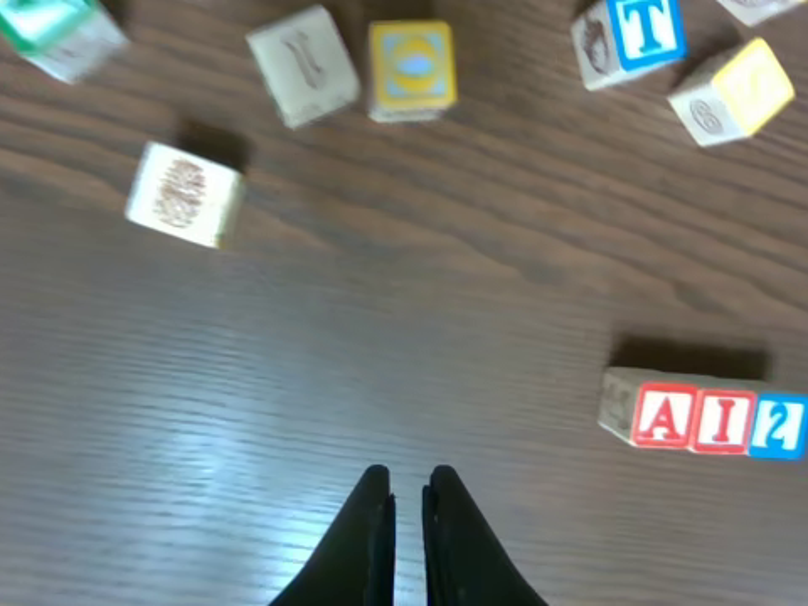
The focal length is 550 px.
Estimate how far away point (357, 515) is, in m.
0.075
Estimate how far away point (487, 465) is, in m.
0.261
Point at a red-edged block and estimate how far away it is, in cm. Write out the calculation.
Position in the image: (724, 419)
Edge pixels: (719, 454), (727, 390)
Size in the image = √((727 - 719)² + (454 - 390)²) = 64 px
True size ≈ 2.9 cm
Depth = focal length × true size / size in the image = 550 × 2.9 / 64 = 24.9 cm
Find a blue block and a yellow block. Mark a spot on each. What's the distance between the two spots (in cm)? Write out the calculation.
Blue block: at (780, 428), depth ≈ 25.1 cm
Yellow block: at (754, 85), depth ≈ 22.8 cm
Offset across the image ≈ 15.2 cm
Depth offset = 25.1 - 22.8 = 2.3 cm
Distance = √(offset across the image² + depth offset²) = √(15.2² + 2.3²) = 15.4 cm
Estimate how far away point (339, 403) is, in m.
0.244
